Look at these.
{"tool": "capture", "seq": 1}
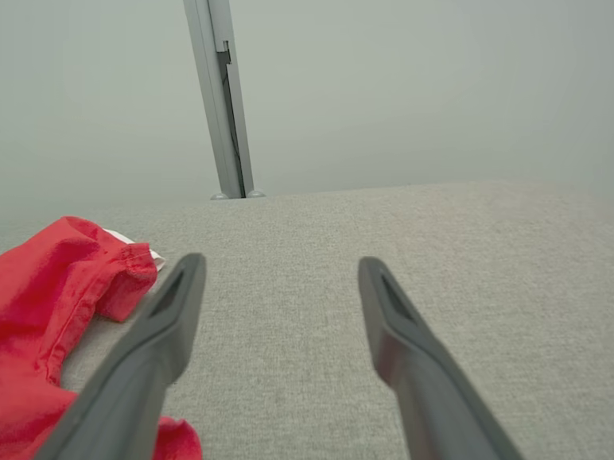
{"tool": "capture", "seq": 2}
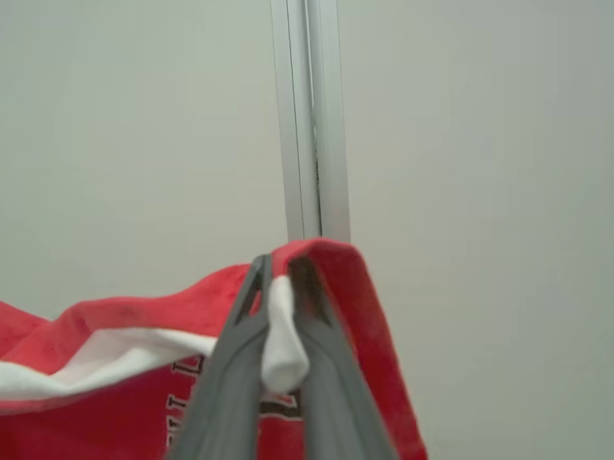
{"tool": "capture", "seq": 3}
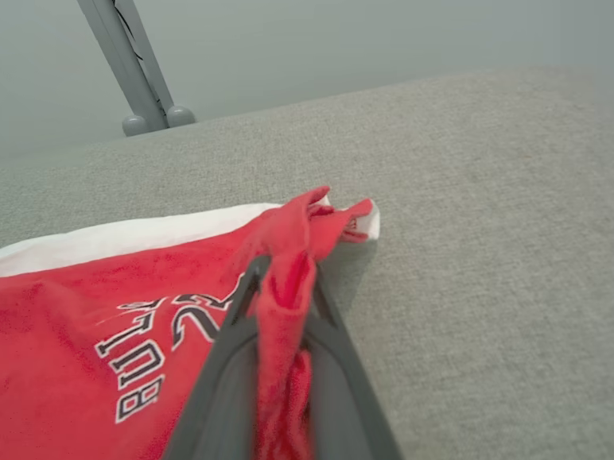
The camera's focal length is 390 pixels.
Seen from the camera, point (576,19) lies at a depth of 0.530 m.
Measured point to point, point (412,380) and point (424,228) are 0.076 m apart.
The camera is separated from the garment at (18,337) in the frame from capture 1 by 0.225 m.
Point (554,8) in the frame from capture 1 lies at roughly 0.585 m from the camera.
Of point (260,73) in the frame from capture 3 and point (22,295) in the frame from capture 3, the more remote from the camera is point (260,73) in the frame from capture 3.
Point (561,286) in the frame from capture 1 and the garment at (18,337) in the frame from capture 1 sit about 0.353 m from each other.
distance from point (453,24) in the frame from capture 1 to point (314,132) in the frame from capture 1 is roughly 0.261 m
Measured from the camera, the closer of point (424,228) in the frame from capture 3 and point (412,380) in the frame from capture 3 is point (412,380) in the frame from capture 3.
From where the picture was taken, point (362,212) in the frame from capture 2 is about 0.415 m away.
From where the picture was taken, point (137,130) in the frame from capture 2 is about 0.473 m away.
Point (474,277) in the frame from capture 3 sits 0.163 m from the camera.
